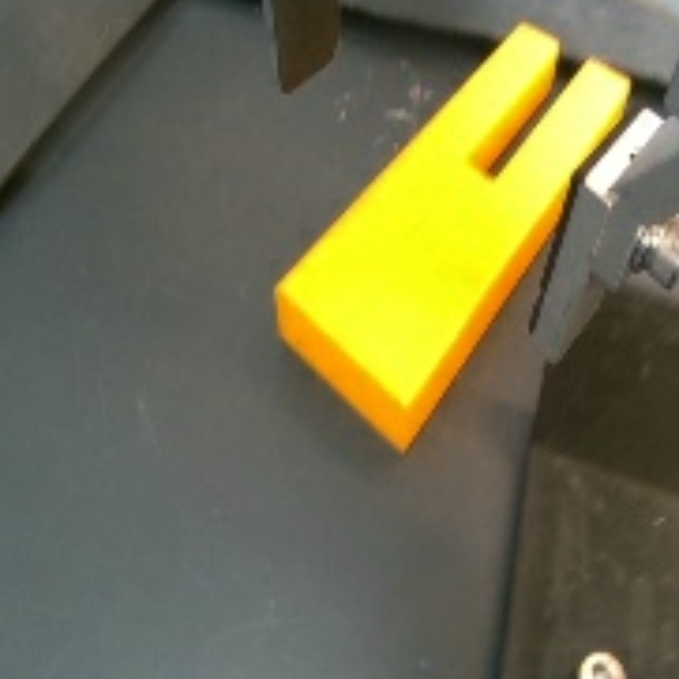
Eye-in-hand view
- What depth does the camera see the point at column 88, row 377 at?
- Approx. 195 mm
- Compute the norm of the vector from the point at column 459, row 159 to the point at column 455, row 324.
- Approx. 57 mm
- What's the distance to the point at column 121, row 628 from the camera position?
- Approx. 159 mm
